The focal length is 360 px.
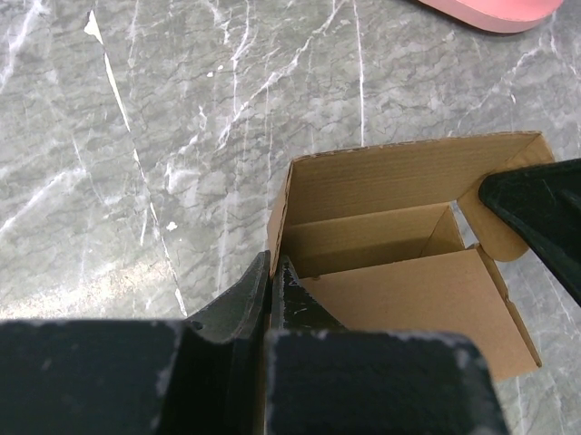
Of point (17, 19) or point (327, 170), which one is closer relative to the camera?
point (327, 170)

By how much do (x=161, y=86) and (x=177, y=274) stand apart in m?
0.14

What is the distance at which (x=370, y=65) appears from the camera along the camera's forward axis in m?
0.31

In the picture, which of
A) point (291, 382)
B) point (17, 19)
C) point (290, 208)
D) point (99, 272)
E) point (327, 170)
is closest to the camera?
point (291, 382)

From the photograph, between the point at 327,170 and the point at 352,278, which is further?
the point at 352,278

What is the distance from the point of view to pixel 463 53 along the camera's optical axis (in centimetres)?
33.3

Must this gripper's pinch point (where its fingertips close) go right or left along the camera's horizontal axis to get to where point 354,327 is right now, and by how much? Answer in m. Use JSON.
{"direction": "right", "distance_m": 0.034}

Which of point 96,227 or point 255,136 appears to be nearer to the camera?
point 96,227

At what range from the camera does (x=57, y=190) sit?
232 millimetres

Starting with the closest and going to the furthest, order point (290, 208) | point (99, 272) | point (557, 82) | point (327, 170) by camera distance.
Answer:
point (327, 170)
point (290, 208)
point (99, 272)
point (557, 82)

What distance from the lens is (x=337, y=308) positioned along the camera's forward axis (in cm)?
15.5

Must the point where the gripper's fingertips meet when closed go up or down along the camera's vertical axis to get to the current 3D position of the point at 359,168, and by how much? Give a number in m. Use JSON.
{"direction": "up", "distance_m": 0.037}

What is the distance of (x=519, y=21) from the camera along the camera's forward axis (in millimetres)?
320

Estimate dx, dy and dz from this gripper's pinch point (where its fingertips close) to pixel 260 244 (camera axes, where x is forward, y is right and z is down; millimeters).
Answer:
(104, -15, 0)

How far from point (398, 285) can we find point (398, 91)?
207 millimetres

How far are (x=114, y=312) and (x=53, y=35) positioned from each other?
0.666ft

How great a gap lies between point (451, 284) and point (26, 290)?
0.24m

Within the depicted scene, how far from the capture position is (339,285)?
0.16 m

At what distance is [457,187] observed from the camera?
0.559 feet

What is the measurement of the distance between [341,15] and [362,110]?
0.09 meters

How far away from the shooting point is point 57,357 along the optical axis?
0.03m

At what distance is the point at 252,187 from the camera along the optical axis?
10.28 inches

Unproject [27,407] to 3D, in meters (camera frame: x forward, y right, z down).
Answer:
(0.030, -0.022, 0.016)

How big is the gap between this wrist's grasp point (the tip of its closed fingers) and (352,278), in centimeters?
3.7

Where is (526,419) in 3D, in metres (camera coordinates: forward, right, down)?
(0.269, 0.182, 0.153)

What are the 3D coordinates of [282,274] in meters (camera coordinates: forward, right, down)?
(0.117, -0.002, 0.018)

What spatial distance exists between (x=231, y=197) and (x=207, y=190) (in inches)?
0.68
